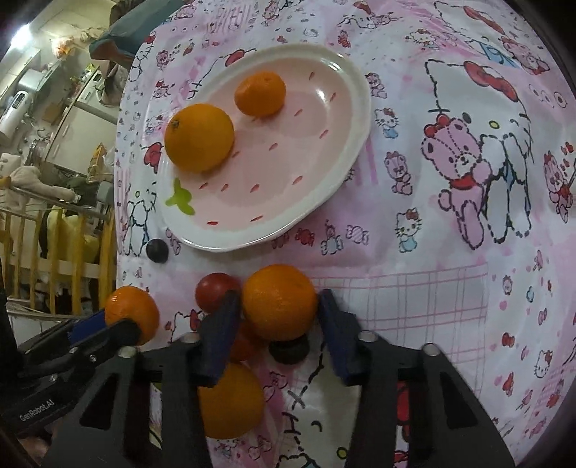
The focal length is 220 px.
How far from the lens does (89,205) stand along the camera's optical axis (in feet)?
5.026

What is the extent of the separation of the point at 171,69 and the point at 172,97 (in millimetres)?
95

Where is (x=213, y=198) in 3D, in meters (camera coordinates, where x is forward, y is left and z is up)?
(0.180, 0.056, 0.035)

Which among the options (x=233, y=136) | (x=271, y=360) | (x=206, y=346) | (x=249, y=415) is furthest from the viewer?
(x=233, y=136)

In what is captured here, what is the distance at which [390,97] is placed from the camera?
11.5cm

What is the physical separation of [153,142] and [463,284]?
31.2 centimetres

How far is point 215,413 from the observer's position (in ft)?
0.311

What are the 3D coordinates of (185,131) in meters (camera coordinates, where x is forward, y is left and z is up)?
(0.147, 0.072, 0.084)

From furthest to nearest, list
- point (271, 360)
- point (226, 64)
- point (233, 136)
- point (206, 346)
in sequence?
point (226, 64), point (233, 136), point (271, 360), point (206, 346)

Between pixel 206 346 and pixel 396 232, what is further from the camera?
pixel 396 232

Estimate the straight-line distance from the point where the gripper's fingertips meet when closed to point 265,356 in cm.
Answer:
4.2

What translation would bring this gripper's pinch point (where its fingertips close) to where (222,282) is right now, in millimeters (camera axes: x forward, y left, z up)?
(13, 39, 8)

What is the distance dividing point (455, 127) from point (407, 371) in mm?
132

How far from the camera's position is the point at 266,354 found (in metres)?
0.133

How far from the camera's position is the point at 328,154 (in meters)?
0.133

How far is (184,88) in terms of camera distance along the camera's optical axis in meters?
0.233

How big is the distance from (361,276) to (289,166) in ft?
0.297

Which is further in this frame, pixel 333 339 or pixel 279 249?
pixel 279 249

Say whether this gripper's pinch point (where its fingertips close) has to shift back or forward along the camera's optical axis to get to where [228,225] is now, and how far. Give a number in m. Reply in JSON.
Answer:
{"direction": "forward", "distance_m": 0.025}

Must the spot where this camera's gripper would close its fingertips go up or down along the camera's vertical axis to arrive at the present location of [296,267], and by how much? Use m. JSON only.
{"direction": "up", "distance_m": 0.020}

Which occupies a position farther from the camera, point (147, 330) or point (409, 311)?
point (147, 330)

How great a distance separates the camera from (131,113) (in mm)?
288

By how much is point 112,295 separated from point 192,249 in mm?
78

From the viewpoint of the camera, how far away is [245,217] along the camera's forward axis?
15.5cm

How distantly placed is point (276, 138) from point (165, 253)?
0.142m

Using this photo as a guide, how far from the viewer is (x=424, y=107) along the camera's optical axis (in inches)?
4.02

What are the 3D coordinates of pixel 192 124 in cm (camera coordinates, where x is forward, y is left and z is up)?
(14.6, 6.8, 8.9)
